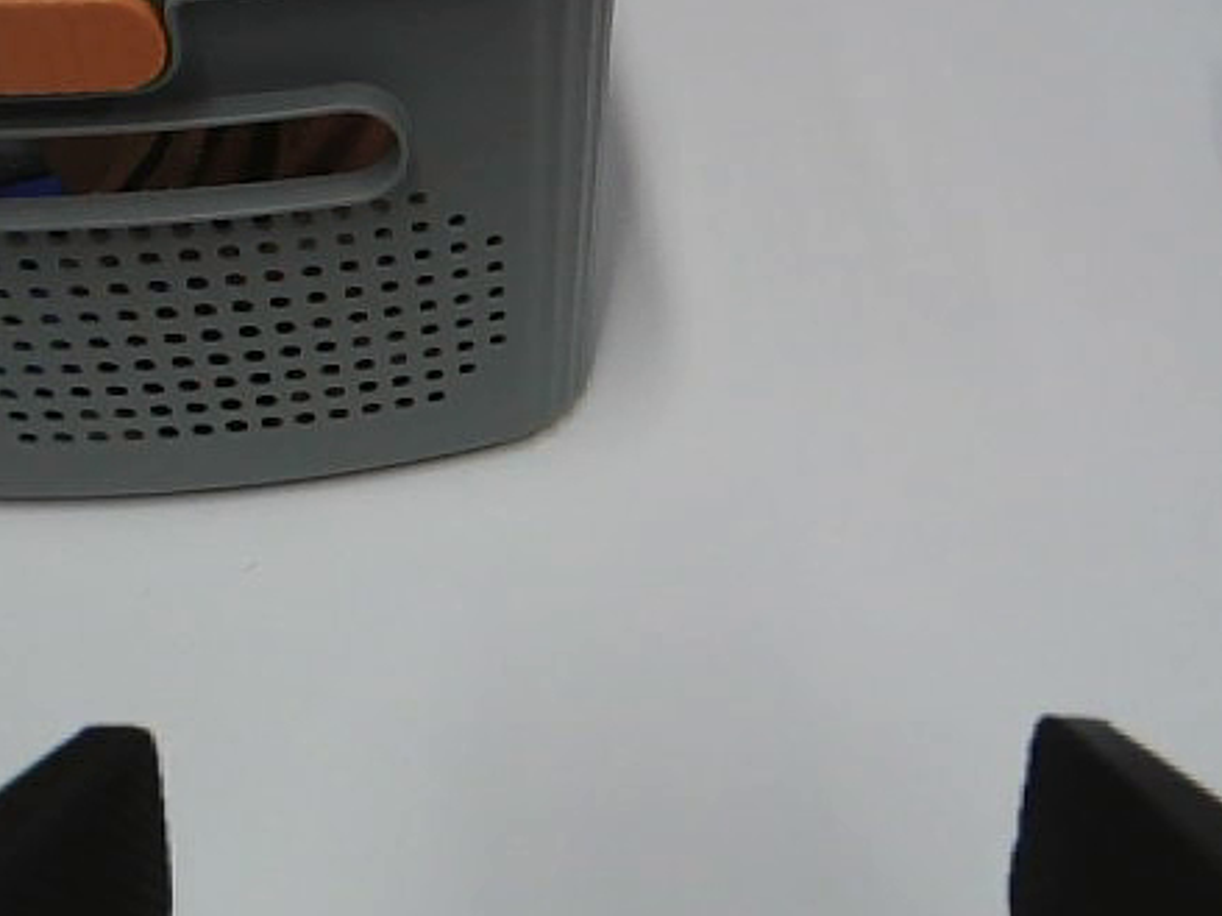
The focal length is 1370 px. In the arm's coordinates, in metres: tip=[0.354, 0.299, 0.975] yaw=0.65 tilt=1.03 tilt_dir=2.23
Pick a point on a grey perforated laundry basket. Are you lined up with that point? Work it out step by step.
Grey perforated laundry basket: pixel (235, 296)
Where the gripper would land if lowered straight down: below the picture
Offset right in the picture ~ -0.097 m
Offset up in the picture ~ 0.226 m
Picture right, in the arm's axes = (cos(yaw), sin(yaw)) = (cos(0.65), sin(0.65)) = (0.796, 0.605)
Picture up, in the arm's axes = (-sin(yaw), cos(yaw)) = (-0.605, 0.796)
Move = offset right * picture right + offset up * picture up = -0.097 * (0.796, 0.605) + 0.226 * (-0.605, 0.796) = (-0.214, 0.121) m
Goal = tip + move = (0.354, 0.299) + (-0.214, 0.121) = (0.140, 0.420) m
Distance to move = sqrt((-0.214)**2 + 0.121**2) = 0.246 m
Lined up (within 0.02 m)? 0.246 >= 0.02, so no
